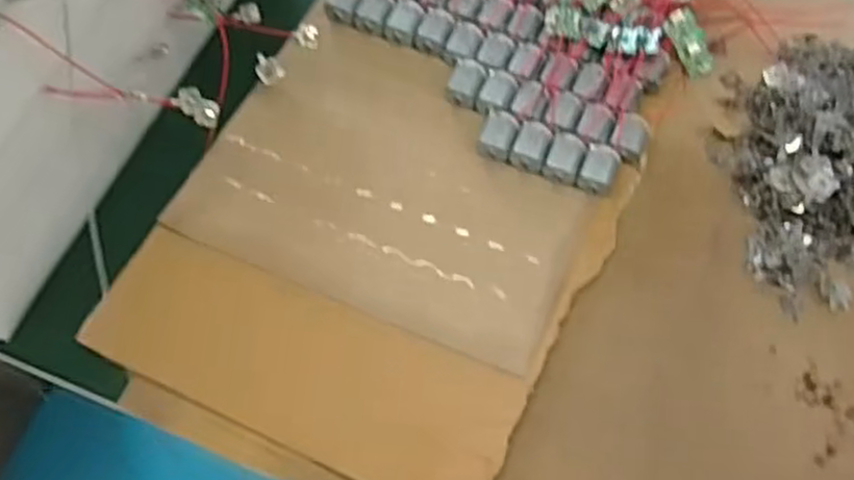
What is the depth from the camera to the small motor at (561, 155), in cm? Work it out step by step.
Edges: (573, 133), (556, 180)
Physical span parallel to the image plane ≈ 2.7 cm
Span in the image = √((573 − 556)² + (180 − 133)²) = 50 px
Focal length ≈ 760 px
Distance from the camera = focal length × physical span / span in the image = 760 × 2.7 / 50 = 41.0 cm
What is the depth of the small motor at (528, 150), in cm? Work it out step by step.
Edges: (540, 122), (522, 168)
Physical span parallel to the image plane ≈ 2.7 cm
Span in the image = √((540 − 522)² + (168 − 122)²) = 49 px
Distance from the camera = focal length × physical span / span in the image = 760 × 2.7 / 49 = 41.9 cm
